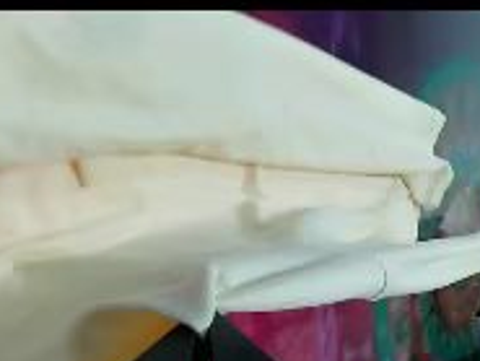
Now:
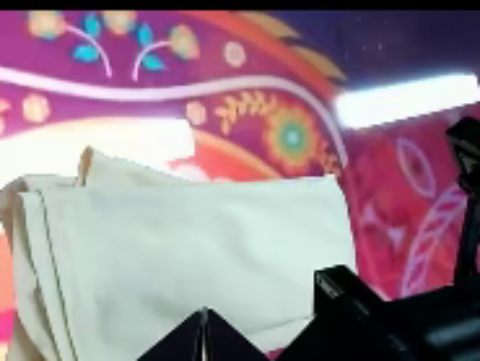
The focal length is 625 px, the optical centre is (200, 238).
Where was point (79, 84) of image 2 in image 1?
out of view
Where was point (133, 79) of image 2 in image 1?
out of view
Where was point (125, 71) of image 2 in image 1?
out of view
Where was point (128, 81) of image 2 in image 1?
out of view
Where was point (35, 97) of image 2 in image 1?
out of view
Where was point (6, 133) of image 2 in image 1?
out of view
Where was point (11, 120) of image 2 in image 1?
out of view
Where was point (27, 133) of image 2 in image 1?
out of view
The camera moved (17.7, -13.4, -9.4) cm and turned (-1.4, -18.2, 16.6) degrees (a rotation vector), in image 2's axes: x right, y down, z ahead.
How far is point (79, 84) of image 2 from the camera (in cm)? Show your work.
Same point in image 1: out of view, so can't triangulate
Depth by eye ≈ 50.0 cm
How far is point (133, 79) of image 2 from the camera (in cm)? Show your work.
Same point in image 1: out of view, so can't triangulate
Depth by eye ≈ 52.4 cm
